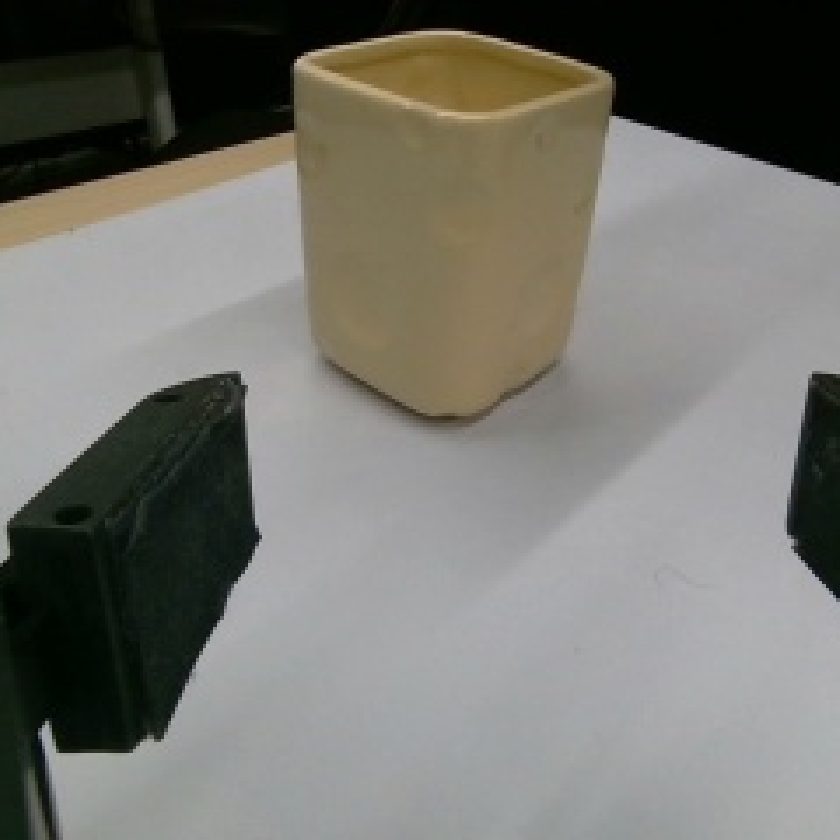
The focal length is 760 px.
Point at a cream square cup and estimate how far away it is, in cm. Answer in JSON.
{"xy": [453, 120], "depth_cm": 20.3}
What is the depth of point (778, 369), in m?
0.322
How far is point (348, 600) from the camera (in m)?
0.214
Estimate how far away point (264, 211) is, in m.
0.407
